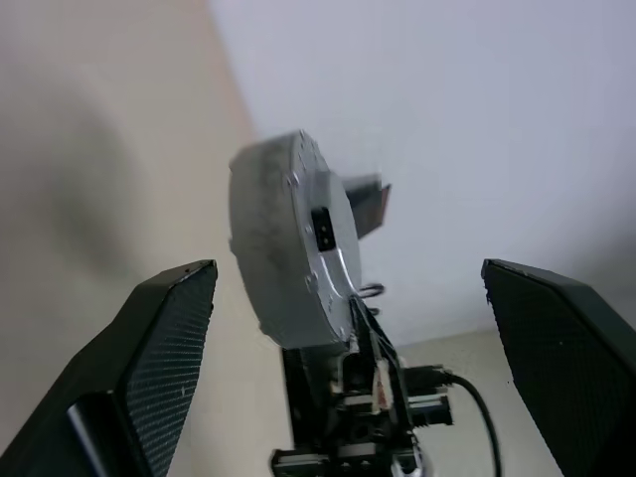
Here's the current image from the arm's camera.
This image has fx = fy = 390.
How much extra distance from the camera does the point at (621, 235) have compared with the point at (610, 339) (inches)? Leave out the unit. 34.2
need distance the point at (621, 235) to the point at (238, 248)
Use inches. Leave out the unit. 44.1
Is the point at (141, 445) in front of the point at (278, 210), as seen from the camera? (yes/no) Yes.
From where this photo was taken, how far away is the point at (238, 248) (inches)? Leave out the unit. 4.1
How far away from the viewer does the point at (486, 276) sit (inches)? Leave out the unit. 4.1
